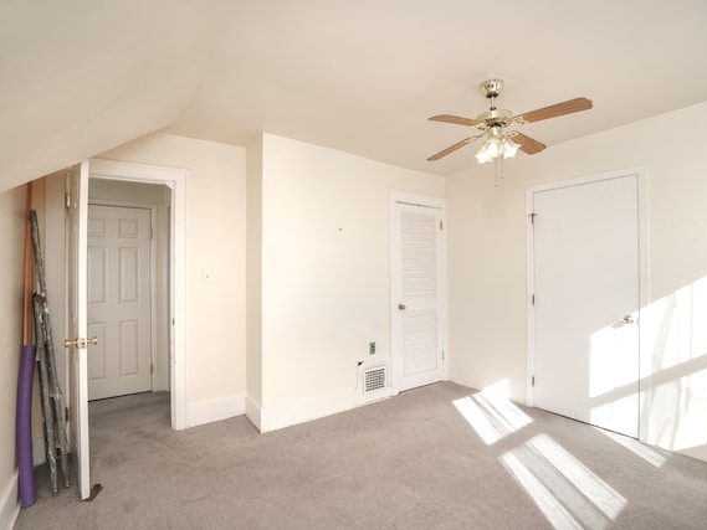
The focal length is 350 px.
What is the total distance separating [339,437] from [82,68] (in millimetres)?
2605

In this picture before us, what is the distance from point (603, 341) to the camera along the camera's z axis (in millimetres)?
2780

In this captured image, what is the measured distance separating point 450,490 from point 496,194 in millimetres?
2684

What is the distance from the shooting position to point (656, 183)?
2.52 m

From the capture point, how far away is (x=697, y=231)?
7.68 ft

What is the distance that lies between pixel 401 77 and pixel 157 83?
128cm

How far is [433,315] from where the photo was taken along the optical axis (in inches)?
153

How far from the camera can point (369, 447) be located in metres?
2.52

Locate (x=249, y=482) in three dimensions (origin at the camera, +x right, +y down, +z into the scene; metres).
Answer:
(-0.63, 1.31, 2.10)

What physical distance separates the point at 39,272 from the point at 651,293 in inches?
164

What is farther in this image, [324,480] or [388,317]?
[388,317]

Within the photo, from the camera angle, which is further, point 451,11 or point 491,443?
point 491,443

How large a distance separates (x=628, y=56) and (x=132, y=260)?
4282 mm

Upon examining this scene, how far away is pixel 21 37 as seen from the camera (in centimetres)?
83

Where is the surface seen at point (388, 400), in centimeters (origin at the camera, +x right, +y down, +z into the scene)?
(34, 134, 342)

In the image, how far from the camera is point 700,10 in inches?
58.6

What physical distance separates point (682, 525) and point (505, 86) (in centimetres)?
250

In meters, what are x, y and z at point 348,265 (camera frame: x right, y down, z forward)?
(-0.05, 0.00, 3.24)

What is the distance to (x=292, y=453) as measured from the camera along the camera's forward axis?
241 cm

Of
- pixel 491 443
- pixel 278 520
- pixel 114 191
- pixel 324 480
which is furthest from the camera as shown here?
pixel 114 191

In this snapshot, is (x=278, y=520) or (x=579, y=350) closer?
(x=278, y=520)

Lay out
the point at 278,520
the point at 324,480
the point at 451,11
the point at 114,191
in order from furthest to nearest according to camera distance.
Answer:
the point at 114,191 → the point at 324,480 → the point at 278,520 → the point at 451,11

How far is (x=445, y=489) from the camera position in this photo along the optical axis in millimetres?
2027
